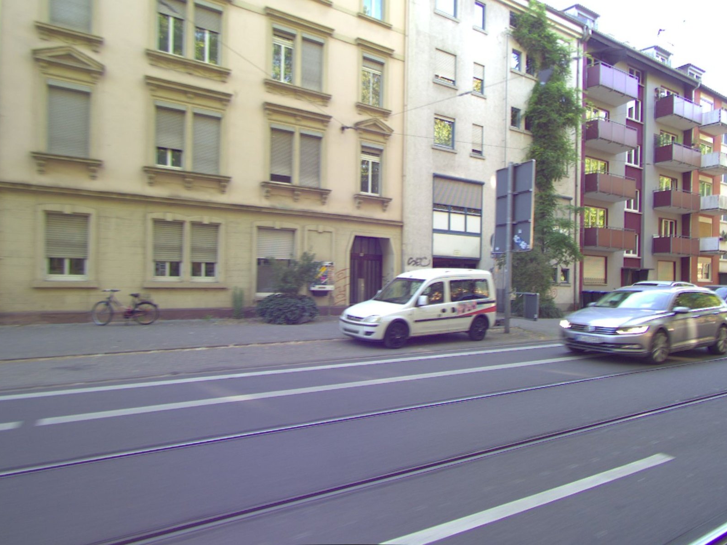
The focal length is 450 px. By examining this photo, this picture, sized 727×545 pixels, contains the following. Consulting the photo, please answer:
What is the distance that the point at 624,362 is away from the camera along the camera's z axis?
841 cm

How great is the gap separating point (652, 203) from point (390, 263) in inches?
823

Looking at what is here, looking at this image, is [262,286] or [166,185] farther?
[262,286]

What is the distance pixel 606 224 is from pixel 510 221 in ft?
55.4

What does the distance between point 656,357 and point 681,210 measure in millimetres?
27551

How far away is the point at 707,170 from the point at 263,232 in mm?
32938

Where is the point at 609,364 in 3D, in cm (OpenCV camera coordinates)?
(447, 160, 823)

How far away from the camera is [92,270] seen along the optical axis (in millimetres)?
12680

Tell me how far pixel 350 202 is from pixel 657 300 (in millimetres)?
10524

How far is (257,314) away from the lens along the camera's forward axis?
48.1 feet

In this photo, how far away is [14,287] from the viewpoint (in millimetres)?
11733

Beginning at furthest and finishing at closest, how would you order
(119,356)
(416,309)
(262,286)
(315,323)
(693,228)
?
(693,228), (262,286), (315,323), (416,309), (119,356)

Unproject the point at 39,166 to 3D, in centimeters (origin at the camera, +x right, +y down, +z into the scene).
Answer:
(-878, -277, 1197)

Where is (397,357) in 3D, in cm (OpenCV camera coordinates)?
(64, 155, 850)

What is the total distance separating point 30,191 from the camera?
11909 millimetres

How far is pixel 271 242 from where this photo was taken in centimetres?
1568

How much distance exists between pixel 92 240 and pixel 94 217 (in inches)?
25.1

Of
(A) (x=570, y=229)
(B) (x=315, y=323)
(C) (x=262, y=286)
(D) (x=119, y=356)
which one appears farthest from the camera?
(A) (x=570, y=229)

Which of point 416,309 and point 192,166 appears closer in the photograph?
point 416,309

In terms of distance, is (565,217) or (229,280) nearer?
(229,280)

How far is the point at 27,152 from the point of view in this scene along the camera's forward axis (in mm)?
11851

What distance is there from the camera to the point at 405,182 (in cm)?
1844

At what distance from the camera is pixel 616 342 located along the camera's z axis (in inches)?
355
